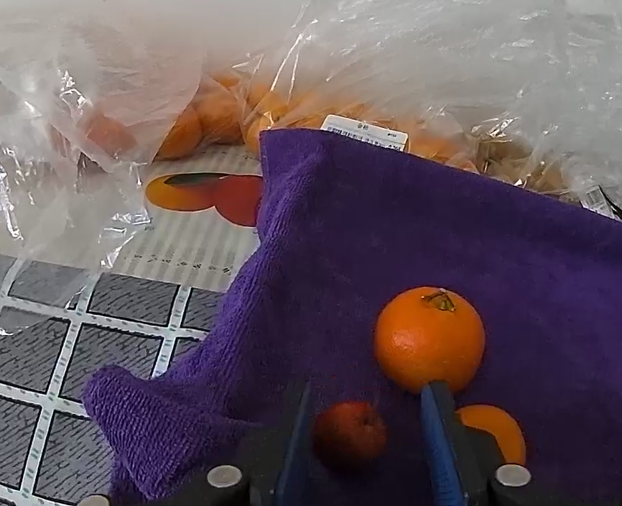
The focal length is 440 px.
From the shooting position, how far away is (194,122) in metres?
0.29

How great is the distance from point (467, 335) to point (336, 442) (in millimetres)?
61

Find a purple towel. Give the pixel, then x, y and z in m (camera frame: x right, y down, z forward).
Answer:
(554, 284), at (0.140, 0.017, 0.227)

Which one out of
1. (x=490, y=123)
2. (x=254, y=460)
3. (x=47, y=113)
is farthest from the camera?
(x=490, y=123)

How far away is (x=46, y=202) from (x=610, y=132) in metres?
0.39

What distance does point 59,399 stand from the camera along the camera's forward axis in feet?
0.46

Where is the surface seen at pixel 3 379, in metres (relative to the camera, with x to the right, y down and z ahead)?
(-0.124, 0.047, 0.139)

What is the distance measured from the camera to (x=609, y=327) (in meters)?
0.20

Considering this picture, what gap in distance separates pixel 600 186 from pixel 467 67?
0.13 m

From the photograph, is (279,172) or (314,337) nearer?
(314,337)

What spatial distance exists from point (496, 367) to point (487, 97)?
0.22 m

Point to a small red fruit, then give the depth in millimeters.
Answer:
(350, 432), 126 millimeters

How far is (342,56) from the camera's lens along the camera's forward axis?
11.48 inches

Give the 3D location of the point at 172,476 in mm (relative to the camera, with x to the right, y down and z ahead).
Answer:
(-35, 53, 93)

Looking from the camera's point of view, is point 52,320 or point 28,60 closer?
point 52,320

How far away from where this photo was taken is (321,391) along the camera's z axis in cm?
14.8

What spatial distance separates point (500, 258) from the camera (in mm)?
236

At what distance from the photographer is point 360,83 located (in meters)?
0.29

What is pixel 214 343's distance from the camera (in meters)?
0.13
